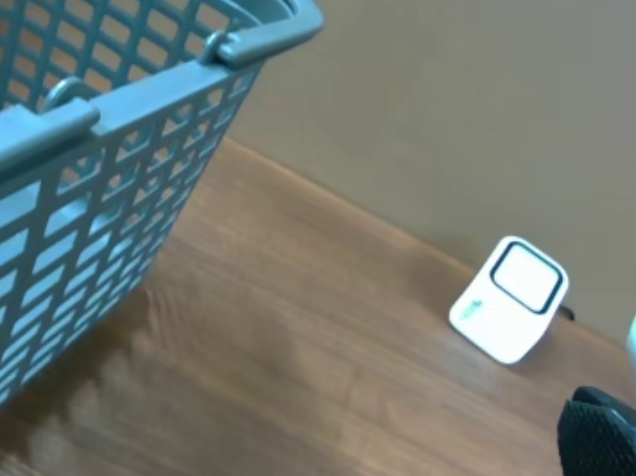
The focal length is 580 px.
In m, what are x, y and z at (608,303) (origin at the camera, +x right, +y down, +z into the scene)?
(0.374, 0.084, 0.784)

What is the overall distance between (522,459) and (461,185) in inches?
12.64

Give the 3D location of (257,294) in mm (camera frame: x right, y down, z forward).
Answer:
(-60, 54, 562)

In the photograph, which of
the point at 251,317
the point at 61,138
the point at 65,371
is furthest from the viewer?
the point at 251,317

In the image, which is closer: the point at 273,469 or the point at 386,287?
the point at 273,469

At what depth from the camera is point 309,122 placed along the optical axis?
72.6 centimetres

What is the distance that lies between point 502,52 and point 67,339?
1.723 feet

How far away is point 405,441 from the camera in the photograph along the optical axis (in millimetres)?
511

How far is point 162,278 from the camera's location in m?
0.520

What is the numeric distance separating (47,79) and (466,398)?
487mm

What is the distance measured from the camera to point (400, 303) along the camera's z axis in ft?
2.155

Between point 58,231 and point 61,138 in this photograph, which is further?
point 58,231

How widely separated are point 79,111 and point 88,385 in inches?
11.96

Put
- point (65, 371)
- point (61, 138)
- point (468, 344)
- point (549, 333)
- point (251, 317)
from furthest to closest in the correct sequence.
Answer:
point (549, 333) → point (468, 344) → point (251, 317) → point (65, 371) → point (61, 138)

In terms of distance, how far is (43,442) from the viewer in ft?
1.196

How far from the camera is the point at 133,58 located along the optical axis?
1.407 ft

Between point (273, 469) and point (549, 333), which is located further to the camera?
point (549, 333)

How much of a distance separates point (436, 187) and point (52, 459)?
53.5cm

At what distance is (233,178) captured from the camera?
69.2cm

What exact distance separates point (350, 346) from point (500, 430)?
0.541 feet

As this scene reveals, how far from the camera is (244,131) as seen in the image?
751mm

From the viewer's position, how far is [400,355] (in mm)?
592

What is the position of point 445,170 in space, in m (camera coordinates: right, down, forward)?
(0.155, -0.083, 0.726)
